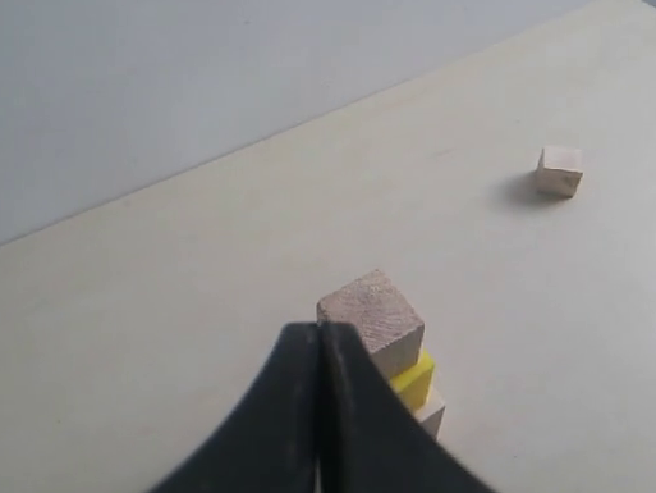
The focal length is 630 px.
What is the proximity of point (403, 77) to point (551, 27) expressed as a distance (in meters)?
0.267

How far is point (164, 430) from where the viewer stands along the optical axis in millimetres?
547

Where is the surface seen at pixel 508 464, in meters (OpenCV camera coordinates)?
(0.145, 0.174, 0.526)

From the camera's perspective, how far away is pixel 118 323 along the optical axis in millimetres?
615

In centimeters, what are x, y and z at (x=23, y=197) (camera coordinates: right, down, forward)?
(-31.6, -5.1, 65.2)

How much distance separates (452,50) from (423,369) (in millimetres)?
570

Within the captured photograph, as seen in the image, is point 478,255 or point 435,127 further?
point 435,127

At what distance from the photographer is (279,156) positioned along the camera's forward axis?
763 mm

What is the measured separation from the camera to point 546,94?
830mm

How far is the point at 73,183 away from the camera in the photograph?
67.3 cm

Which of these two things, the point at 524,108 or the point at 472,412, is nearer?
the point at 472,412

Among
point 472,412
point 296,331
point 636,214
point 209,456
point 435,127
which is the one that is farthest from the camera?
point 435,127

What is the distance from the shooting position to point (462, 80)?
0.854 metres

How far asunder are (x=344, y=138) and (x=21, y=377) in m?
0.440

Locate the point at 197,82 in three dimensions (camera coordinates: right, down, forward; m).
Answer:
(-0.141, -0.177, 0.668)

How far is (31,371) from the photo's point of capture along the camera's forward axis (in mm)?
584

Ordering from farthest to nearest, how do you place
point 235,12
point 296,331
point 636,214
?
point 636,214 → point 235,12 → point 296,331

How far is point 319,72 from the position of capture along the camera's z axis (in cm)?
75.2

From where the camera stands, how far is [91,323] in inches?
24.25

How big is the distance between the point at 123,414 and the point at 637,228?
54.6 cm

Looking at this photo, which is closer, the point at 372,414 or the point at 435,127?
the point at 372,414

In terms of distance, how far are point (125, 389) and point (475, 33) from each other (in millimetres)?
640

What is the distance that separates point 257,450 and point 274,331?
1.756 feet
